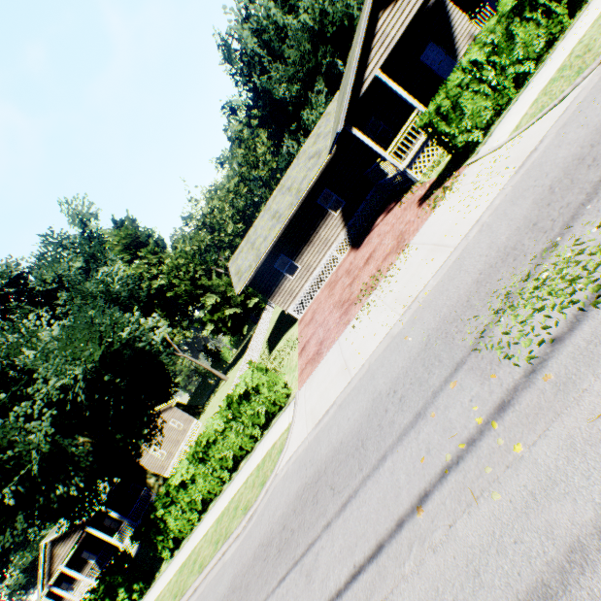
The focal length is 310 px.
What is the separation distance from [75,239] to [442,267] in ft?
186

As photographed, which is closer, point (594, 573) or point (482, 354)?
point (594, 573)

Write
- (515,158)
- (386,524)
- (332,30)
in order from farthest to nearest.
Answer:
1. (332,30)
2. (515,158)
3. (386,524)

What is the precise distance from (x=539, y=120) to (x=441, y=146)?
155 inches

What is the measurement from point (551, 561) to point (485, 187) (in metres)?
7.89

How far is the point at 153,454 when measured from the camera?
3233 centimetres

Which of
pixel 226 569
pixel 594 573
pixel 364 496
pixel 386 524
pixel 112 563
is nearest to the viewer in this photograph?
pixel 594 573

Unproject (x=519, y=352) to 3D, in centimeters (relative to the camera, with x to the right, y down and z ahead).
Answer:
(299, 71, 423)

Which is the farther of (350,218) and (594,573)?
(350,218)

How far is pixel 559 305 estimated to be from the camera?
4.01 meters

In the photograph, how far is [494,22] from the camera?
940 centimetres

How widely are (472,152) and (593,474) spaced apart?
35.0 feet

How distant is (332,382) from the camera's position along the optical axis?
30.9 feet

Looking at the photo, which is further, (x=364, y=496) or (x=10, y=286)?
(x=10, y=286)

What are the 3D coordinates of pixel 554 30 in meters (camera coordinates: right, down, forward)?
(7.83, -8.31, 9.59)

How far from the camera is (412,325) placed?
286 inches

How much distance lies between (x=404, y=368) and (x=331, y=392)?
312 cm

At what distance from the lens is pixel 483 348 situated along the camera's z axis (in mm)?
4893

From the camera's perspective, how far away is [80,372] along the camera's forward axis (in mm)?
11096

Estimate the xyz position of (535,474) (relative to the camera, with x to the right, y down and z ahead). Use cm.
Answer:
(243, 180, 321)

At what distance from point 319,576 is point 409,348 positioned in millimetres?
4383

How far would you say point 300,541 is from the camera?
6109mm

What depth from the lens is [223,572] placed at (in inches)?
332
